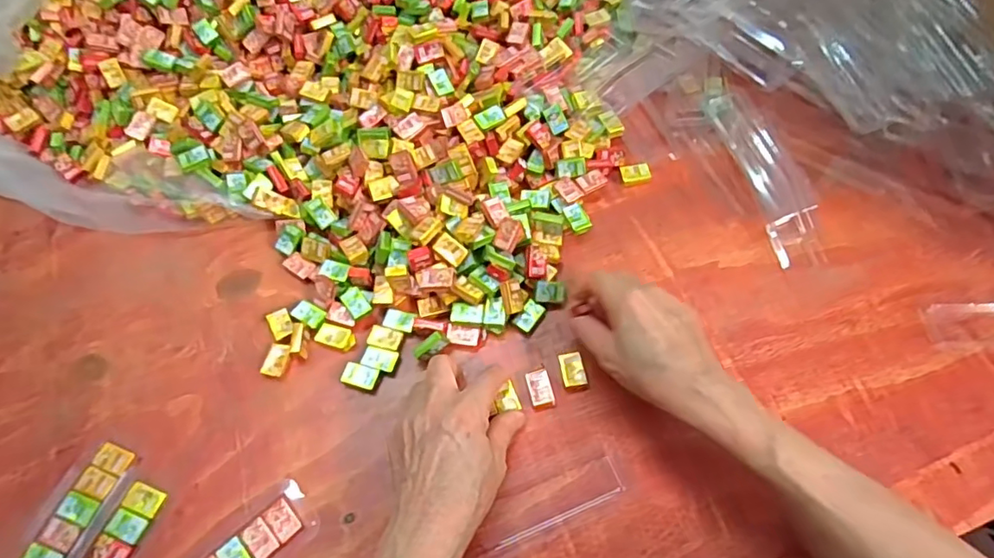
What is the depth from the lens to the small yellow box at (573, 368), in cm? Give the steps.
Edges: (568, 352), (577, 389)
Physical size across the line of sight ≈ 2.9 cm
Apparent size = √((577 - 568)² + (389 - 352)²) = 38 px
Focal length ≈ 550 px
Depth = focal length · physical size / apparent size = 550 · 2.9 / 38 = 42.0 cm
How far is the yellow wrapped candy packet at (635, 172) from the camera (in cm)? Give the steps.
Edges: (620, 176), (651, 172)
Physical size across the line of sight ≈ 2.8 cm
Apparent size = √((651 - 620)² + (176 - 172)²) = 31 px
Depth = focal length · physical size / apparent size = 550 · 2.8 / 31 = 49.7 cm
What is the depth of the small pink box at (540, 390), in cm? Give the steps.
Edges: (535, 370), (545, 408)
Physical size across the line of sight ≈ 2.9 cm
Apparent size = √((545 - 535)² + (408 - 370)²) = 39 px
Depth = focal length · physical size / apparent size = 550 · 2.9 / 39 = 40.9 cm
